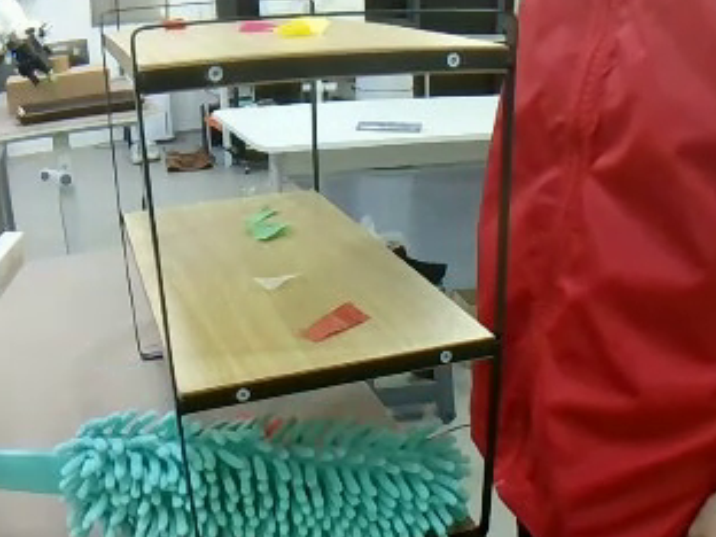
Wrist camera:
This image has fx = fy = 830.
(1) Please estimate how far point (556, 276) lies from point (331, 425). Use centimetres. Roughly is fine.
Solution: 20 centimetres
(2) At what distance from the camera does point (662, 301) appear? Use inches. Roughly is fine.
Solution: 21 inches
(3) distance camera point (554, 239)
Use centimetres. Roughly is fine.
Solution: 61 centimetres
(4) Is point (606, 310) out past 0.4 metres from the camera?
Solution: yes
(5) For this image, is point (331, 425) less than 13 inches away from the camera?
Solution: no
